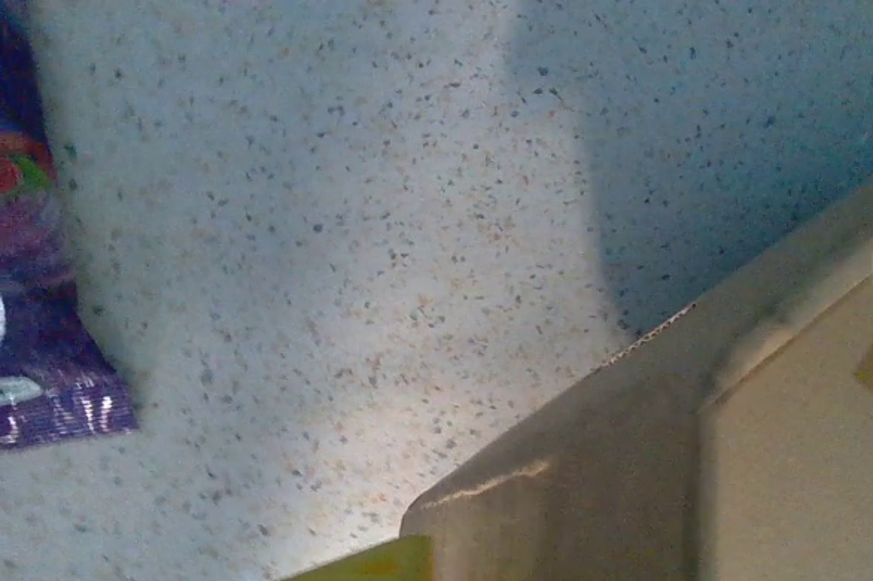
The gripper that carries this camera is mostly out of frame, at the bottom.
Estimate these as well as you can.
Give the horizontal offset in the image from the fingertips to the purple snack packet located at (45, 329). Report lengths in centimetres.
left: 12.4 centimetres

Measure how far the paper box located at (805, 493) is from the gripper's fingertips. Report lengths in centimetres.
roughly 20.7 centimetres

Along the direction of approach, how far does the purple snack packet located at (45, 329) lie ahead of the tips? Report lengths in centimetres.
roughly 7.8 centimetres

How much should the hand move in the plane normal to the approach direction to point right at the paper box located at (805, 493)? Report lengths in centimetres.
right: 13.6 centimetres, then down: 9.1 centimetres

